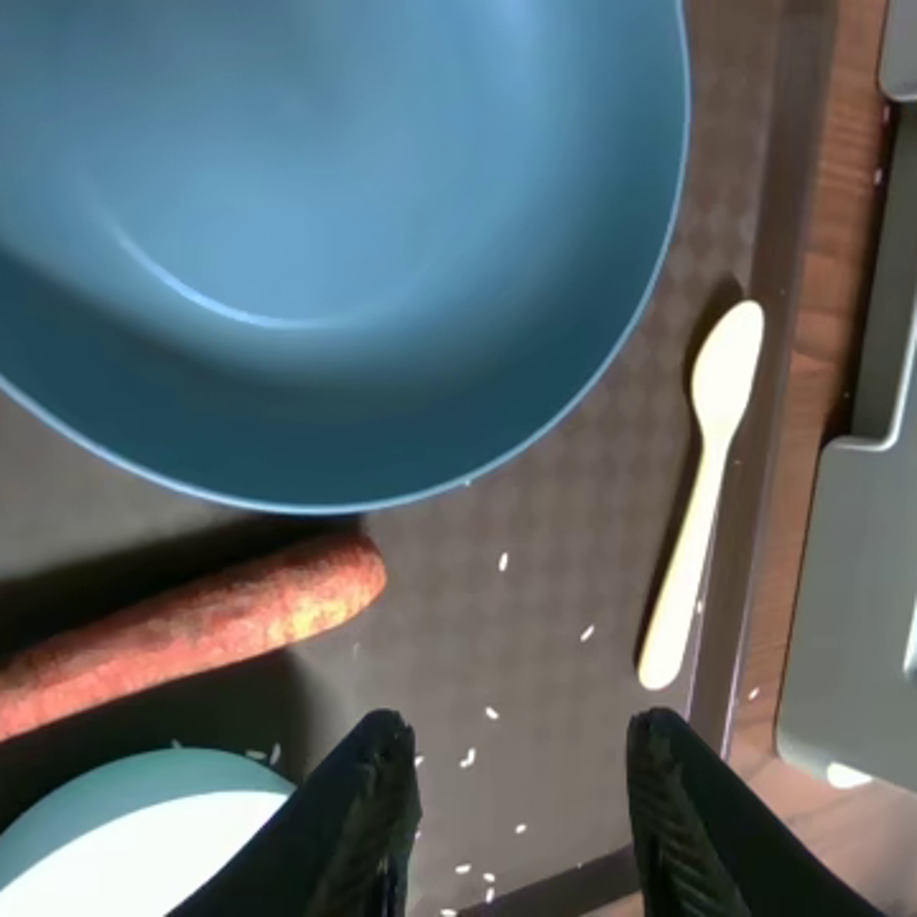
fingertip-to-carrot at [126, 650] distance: 14.8 cm.
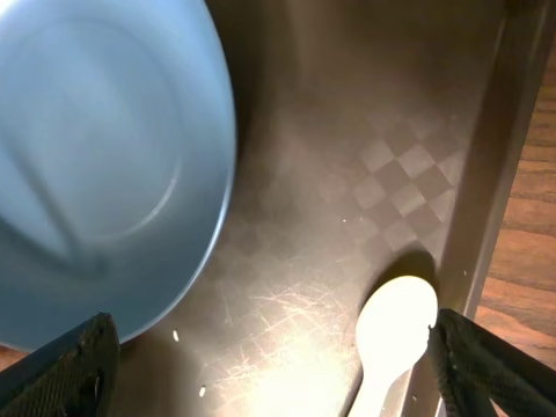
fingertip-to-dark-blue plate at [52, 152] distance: 17.7 cm.
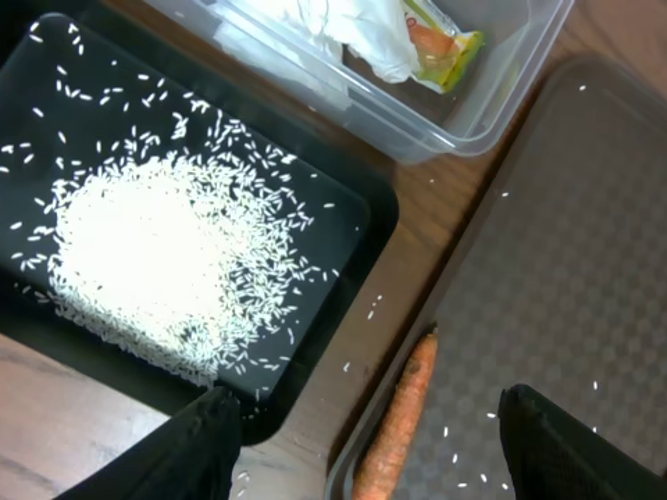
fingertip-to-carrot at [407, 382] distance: 22.3 cm.
